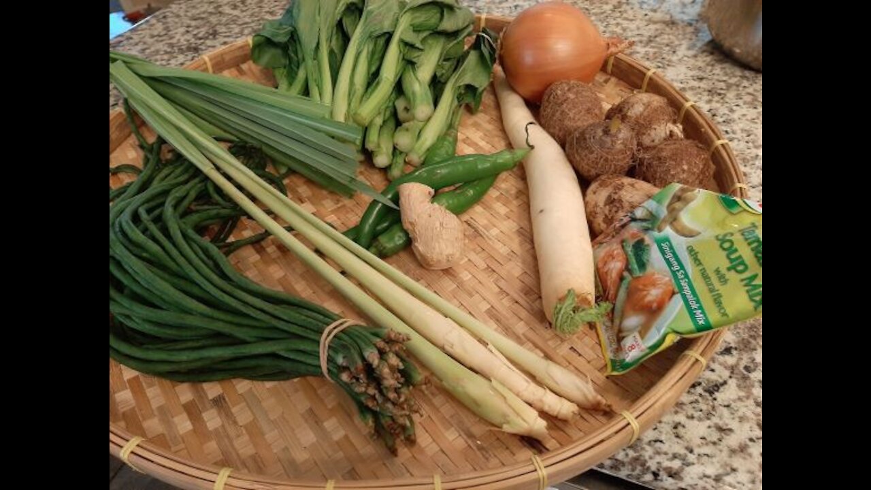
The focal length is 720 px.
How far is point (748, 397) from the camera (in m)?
0.489
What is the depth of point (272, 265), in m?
0.584
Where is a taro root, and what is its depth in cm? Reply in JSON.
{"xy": [675, 164], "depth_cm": 56.3}
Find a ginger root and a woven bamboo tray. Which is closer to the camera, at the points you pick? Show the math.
Ginger root: pixel (430, 228), depth ~ 55.6 cm
Woven bamboo tray: pixel (444, 431), depth ~ 47.0 cm
Depths: 47.0 < 55.6
Closer: woven bamboo tray
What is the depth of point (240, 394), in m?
0.491
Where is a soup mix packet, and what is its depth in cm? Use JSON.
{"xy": [677, 271], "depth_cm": 47.2}
